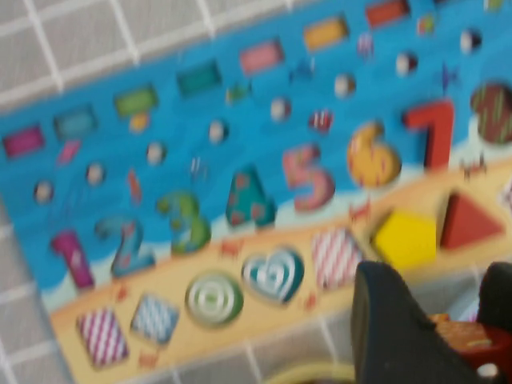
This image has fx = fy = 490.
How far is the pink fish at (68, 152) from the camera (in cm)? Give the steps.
True size ≈ 1.7 cm
Edge pixels: (62, 164), (75, 140)
Apparent size = √((75 - 62)² + (164 - 140)²) = 27 px
Depth = focal length × true size / apparent size = 490 × 1.7 / 27 = 30.9 cm
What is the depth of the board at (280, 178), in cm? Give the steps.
True size ≈ 18.4 cm
Edge pixels: (234, 32), (324, 313)
Apparent size = √((324 - 234)² + (313 - 32)²) = 295 px
Depth = focal length × true size / apparent size = 490 × 18.4 / 295 = 30.6 cm
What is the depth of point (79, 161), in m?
0.31
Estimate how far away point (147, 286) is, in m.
0.31
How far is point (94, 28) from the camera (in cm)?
31.6
